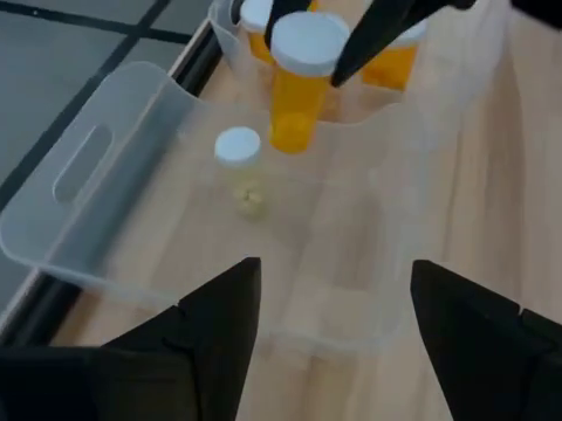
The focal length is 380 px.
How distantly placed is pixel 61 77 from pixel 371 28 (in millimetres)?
1841

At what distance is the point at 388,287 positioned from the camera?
0.237 m

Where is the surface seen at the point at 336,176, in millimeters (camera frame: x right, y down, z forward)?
(42, -26, 283)

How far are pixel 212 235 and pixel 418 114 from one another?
0.193 metres

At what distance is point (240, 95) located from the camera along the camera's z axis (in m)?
0.331

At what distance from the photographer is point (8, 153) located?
1441 millimetres

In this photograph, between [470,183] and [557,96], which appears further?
[557,96]

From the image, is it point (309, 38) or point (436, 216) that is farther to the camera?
point (436, 216)

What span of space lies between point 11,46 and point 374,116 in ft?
6.719

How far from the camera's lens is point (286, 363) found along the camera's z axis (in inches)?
8.66

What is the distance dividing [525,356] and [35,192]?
0.723 feet

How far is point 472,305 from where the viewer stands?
7.3 cm

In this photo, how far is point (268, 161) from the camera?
0.294 metres

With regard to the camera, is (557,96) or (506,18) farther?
(506,18)

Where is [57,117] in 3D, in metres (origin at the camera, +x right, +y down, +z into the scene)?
(-0.856, -0.359, 1.525)

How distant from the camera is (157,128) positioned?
289mm

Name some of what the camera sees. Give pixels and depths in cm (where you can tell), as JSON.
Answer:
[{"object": "clear bin", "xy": [96, 186]}, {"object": "loose white cap", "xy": [238, 145], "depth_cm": 22.0}]

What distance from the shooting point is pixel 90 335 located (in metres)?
0.238
